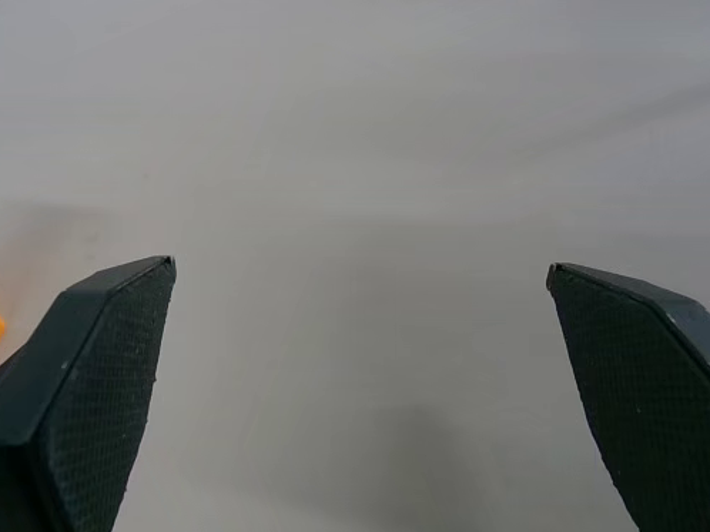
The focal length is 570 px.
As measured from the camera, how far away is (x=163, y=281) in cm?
9.4

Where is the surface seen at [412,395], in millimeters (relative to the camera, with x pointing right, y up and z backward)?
(12, -27, -119)

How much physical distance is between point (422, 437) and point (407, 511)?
0.015 metres

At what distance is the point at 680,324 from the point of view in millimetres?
73

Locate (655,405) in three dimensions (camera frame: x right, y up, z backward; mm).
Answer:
(39, -18, -75)

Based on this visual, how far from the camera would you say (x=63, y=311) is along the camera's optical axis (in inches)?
2.74

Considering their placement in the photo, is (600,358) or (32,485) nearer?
(32,485)

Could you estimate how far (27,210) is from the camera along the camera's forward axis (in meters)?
0.180

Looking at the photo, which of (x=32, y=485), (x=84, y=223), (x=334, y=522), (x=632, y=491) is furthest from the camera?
(x=84, y=223)

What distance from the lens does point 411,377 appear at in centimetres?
12.2

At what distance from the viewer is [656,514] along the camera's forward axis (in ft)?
0.241

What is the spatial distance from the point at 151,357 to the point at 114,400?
0.016 m

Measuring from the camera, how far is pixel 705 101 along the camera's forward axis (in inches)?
6.73

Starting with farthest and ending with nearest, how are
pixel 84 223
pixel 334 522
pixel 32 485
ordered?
pixel 84 223, pixel 334 522, pixel 32 485

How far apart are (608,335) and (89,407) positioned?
7.2cm

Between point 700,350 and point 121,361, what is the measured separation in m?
0.072

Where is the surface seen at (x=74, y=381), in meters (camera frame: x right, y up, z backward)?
(-0.031, -0.013, -0.062)

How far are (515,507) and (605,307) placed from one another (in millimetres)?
38

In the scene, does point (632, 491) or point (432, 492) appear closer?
point (632, 491)

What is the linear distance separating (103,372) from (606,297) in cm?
7.1

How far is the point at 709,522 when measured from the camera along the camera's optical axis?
65 mm

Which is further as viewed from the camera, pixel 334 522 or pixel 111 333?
pixel 334 522

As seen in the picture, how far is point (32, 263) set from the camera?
164 mm
